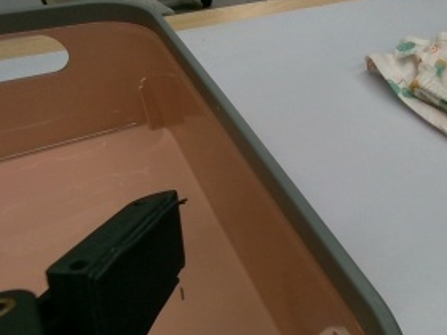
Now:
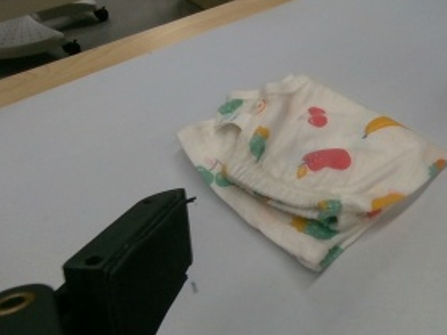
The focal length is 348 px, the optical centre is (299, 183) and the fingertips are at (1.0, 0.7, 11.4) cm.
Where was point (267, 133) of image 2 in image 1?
[444, 65]
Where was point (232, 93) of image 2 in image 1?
[407, 37]
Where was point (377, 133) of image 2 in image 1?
out of view
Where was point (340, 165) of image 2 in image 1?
out of view
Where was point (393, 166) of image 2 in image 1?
out of view
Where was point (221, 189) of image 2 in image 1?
[406, 99]
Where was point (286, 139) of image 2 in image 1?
out of view
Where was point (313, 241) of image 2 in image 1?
out of view
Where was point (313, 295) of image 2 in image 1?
out of view
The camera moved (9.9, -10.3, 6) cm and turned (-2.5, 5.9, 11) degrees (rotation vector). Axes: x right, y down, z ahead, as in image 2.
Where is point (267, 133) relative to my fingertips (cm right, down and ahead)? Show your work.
Match in image 1: (444, 65)
Lens distortion: small
Without the rotation = (444, 65) rotated by (2.5, -5.9, -11) degrees = (380, 30)
Shift in x = 380 − 267 = 113 px
Pixels from centre = 380 − 299 = 81 px
Depth = (focal length × move right − pixels from centre × move ahead) ÷ shift = (348 × 9.9 − 81 × 6) ÷ 113 = (3445.2 − 486) ÷ 113 = 2959.2 ÷ 113 = 26.2 cm
Right of the camera = (x − centre x) × depth ÷ focal length = (267 − 299) × 26.2 ÷ 348 = -2.4 cm
Down from the camera = (y − centre y) × depth ÷ focal length = (133 − 183) × 26.2 ÷ 348 = -3.8 cm
From the fingertips = (right, down, depth) − fingertips = (-2.4, -3.8, 26.2) − (1.0, 0.7, 11.4) = (-3.4, -4.5, 14.8) cm
Between the fingers? no
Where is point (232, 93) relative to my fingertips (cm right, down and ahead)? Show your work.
Match in image 1: (407, 37)
Lens distortion: small
Without the rotation = (407, 37) rotated by (2.5, -5.9, -11) degrees = (340, 8)
Shift in x = 340 − 232 = 108 px
Pixels from centre = 340 − 299 = 41 px
Depth = (focal length × move right − pixels from centre × move ahead) ÷ shift = (348 × 9.9 − 41 × 6) ÷ 108 = (3445.2 − 246) ÷ 108 = 3199.2 ÷ 108 = 29.6 cm
Right of the camera = (x − centre x) × depth ÷ focal length = (232 − 299) × 29.6 ÷ 348 = -5.7 cm
Down from the camera = (y − centre y) × depth ÷ focal length = (93 − 183) × 29.6 ÷ 348 = -7.7 cm
From the fingertips = (right, down, depth) − fingertips = (-5.7, -7.7, 29.6) − (1.0, 0.7, 11.4) = (-6.7, -8.4, 18.2) cm
Between the fingers? no
